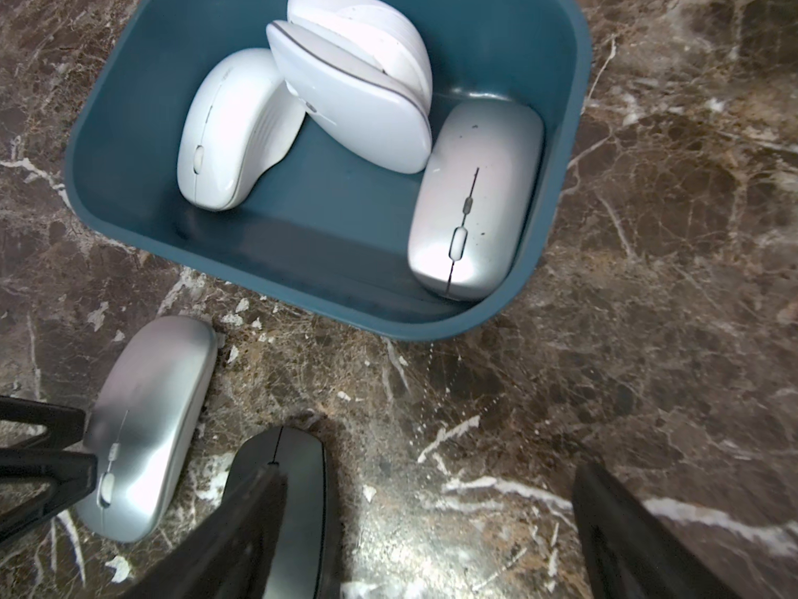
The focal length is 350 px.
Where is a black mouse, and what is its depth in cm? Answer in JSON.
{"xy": [307, 554], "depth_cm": 15.7}
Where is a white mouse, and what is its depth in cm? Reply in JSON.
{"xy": [244, 117], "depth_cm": 21.1}
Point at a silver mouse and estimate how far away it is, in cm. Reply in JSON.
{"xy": [142, 421], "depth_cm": 18.9}
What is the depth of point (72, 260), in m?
0.25
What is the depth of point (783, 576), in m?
0.15
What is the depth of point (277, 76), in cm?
22.0
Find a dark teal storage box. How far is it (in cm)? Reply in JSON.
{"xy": [310, 243], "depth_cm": 21.9}
